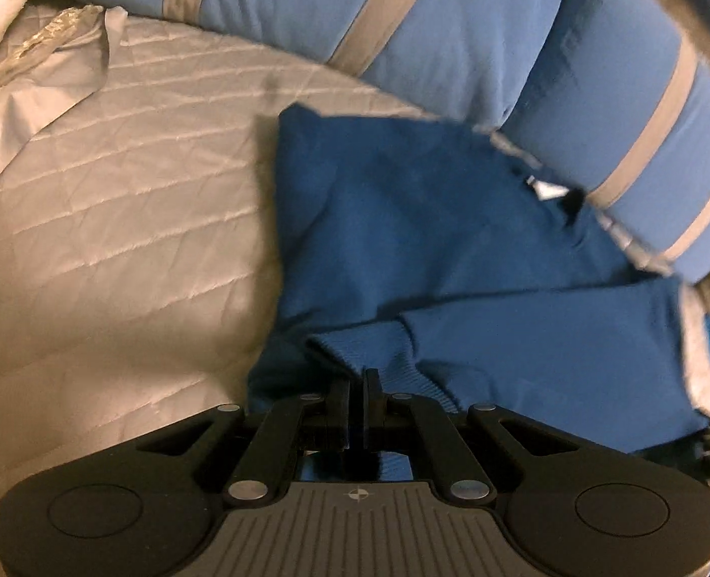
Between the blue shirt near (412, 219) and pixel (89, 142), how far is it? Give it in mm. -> 241 millimetres
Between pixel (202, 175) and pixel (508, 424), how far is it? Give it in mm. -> 232 millimetres
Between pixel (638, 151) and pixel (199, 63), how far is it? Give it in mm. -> 545 millimetres
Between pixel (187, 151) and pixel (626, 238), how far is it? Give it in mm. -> 596 millimetres
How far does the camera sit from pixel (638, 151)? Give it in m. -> 0.382 metres
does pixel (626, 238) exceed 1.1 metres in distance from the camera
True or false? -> False
